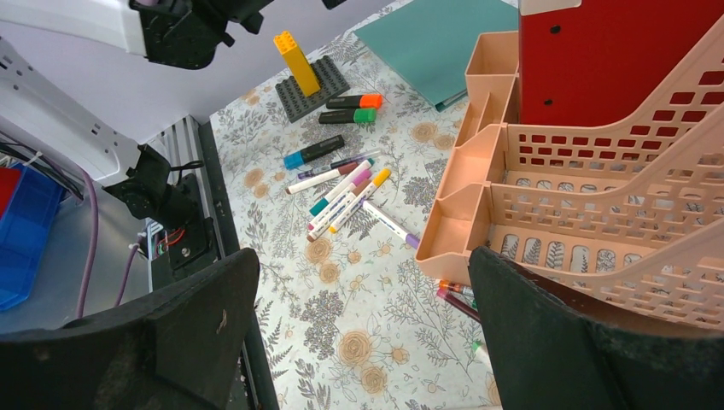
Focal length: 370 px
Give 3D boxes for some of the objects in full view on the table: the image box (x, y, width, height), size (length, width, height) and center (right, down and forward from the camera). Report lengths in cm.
1. blue highlighter: [283, 135, 62, 35], [10.4, 2.0, 1.7], [-7.8, -8.3, 61.1] cm

